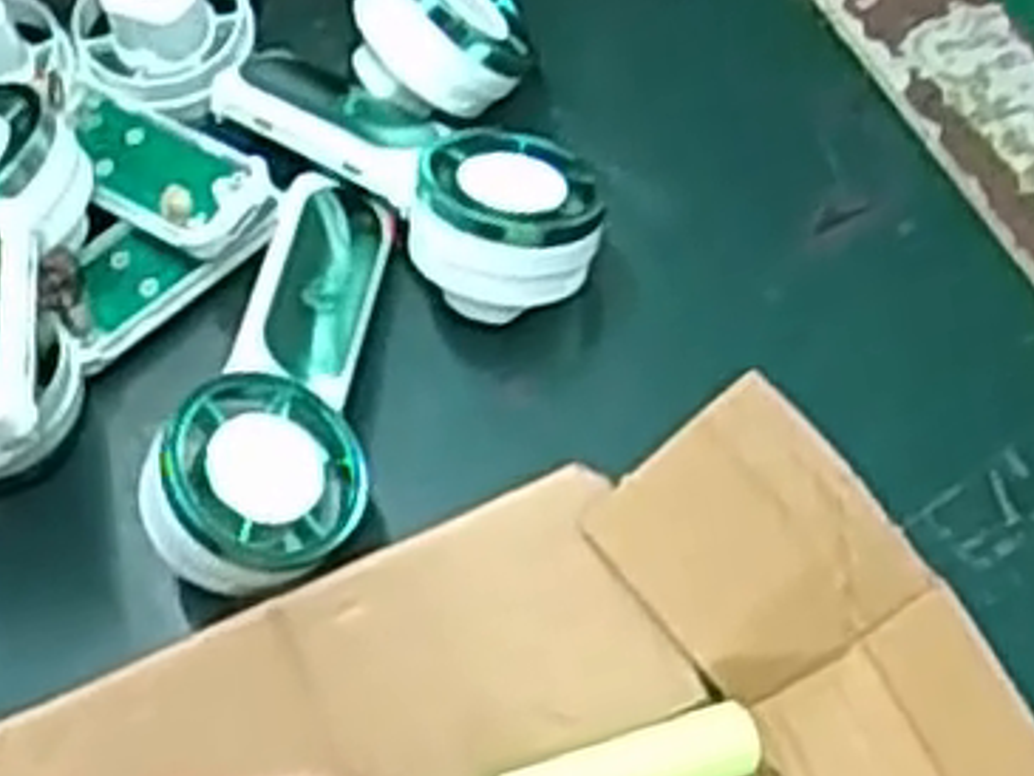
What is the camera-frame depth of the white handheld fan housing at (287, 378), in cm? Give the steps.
Edges: (388, 216), (189, 590)
Real size across the view: about 8.5 cm
Apparent size = sqrt((388 - 189)^2 + (590 - 216)^2) = 424 px
Focal length: about 1830 px
Depth = focal length * real size / apparent size = 1830 * 8.5 / 424 = 36.7 cm
